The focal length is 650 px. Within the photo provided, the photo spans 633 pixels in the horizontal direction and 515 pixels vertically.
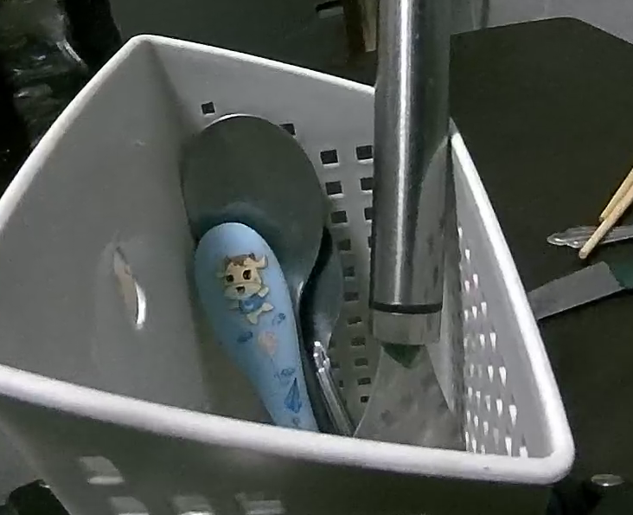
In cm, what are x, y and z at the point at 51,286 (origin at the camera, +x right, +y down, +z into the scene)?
(-4.7, 0.5, 10.8)

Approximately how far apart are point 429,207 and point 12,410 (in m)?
0.105

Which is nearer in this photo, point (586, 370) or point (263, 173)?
point (263, 173)

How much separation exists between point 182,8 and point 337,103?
1058mm

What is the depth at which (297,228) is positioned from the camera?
0.174 metres

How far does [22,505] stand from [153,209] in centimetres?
8.4

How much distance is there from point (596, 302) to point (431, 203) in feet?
0.610

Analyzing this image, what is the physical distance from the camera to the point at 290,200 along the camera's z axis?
17.3 cm

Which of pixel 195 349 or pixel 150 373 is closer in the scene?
pixel 150 373

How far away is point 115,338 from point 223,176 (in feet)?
0.197

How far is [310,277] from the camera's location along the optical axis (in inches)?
6.99

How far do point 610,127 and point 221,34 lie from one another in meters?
0.880

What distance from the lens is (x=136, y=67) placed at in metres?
0.152

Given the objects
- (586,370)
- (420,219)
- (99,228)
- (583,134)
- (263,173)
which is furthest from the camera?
(583,134)

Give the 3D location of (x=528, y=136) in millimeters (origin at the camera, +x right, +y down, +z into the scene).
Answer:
(149, -87, 436)

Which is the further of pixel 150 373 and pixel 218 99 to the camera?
pixel 218 99

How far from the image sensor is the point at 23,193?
103 millimetres

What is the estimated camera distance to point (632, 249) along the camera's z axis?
32.2 cm

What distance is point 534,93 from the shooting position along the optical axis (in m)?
0.491

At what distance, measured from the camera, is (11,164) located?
155.0 centimetres

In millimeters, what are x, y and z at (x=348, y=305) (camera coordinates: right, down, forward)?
(10, 14, 192)

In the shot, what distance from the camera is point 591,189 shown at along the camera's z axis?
0.372 m

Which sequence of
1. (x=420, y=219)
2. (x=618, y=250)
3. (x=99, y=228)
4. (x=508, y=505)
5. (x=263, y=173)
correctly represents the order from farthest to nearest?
(x=618, y=250) → (x=263, y=173) → (x=420, y=219) → (x=99, y=228) → (x=508, y=505)
